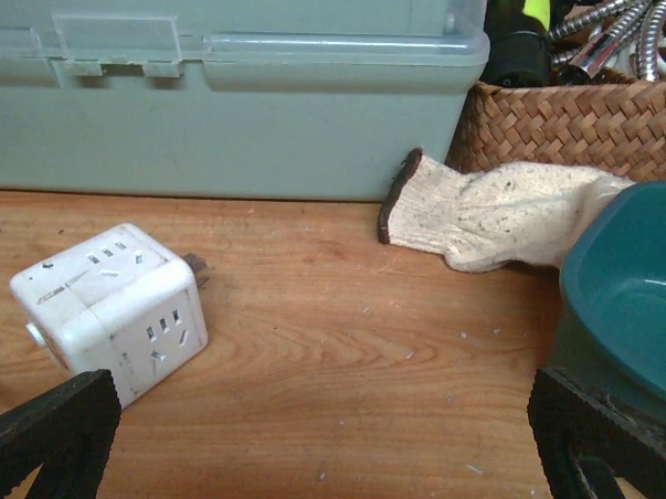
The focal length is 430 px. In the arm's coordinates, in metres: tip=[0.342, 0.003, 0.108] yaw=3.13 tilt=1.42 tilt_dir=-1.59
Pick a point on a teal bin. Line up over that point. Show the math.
Teal bin: pixel (620, 256)
Where the gripper would land: below the image
Gap right in the image ≈ 0.171 m
Gap up in the image ≈ 0.138 m
Image right, in the arm's axes = (cos(yaw), sin(yaw)) = (cos(3.13), sin(3.13)) = (-1.000, 0.012)
Image up, in the arm's axes = (-sin(yaw), cos(yaw)) = (-0.012, -1.000)
Move = gap right * image right + gap up * image up = 0.171 * (-1.000, 0.012) + 0.138 * (-0.012, -1.000) = (-0.173, -0.136) m
New position = tip + move = (0.342, 0.003) + (-0.173, -0.136) = (0.169, -0.133) m
Length of the move = sqrt((-0.173)^2 + (-0.136)^2) = 0.220 m
Lined up already (within 0.02 m)? 0.220 >= 0.02, so no
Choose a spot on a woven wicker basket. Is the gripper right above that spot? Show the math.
Woven wicker basket: pixel (608, 126)
Where the gripper would land: below the image
Gap right in the image ≈ 0.200 m
Gap up in the image ≈ 0.232 m
Image right, in the arm's axes = (cos(yaw), sin(yaw)) = (cos(3.13), sin(3.13)) = (-1.000, 0.012)
Image up, in the arm's axes = (-sin(yaw), cos(yaw)) = (-0.012, -1.000)
Move = gap right * image right + gap up * image up = 0.200 * (-1.000, 0.012) + 0.232 * (-0.012, -1.000) = (-0.203, -0.230) m
New position = tip + move = (0.342, 0.003) + (-0.203, -0.230) = (0.139, -0.227) m
Length of the move = sqrt((-0.203)^2 + (-0.230)^2) = 0.307 m
Lined up (within 0.02 m)? 0.307 >= 0.02, so no
